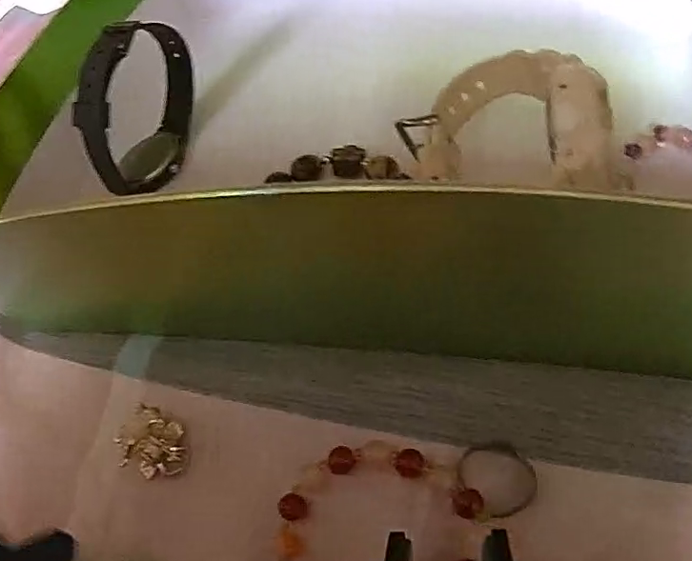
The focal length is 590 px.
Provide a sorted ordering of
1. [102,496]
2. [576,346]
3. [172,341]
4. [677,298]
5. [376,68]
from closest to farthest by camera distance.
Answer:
[677,298], [576,346], [102,496], [172,341], [376,68]

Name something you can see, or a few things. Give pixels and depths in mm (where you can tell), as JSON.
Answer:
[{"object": "green box", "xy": [364, 285], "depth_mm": 139}, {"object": "small ring", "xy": [498, 481]}, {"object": "clear-strap watch", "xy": [527, 96]}, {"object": "pink bead bracelet", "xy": [689, 158]}, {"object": "black watch", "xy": [132, 110], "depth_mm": 283}]

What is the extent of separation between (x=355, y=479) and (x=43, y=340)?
147 mm

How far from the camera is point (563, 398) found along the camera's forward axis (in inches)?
5.79

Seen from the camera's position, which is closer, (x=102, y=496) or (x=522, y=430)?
(x=522, y=430)

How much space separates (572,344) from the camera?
0.14m

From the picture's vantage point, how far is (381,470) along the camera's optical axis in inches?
5.95

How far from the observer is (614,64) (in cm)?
21.3

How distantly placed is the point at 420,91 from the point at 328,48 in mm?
62

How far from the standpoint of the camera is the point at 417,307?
0.14 metres

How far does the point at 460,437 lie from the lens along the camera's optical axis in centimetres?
15.0

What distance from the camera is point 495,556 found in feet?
0.32

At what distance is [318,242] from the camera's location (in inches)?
4.99

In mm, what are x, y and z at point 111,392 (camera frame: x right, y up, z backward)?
(-84, -35, -193)

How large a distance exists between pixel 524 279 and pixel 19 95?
0.22 metres

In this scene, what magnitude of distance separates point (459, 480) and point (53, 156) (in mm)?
218

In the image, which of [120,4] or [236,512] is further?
[120,4]

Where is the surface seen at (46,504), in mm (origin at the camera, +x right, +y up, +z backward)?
(-110, -71, -178)
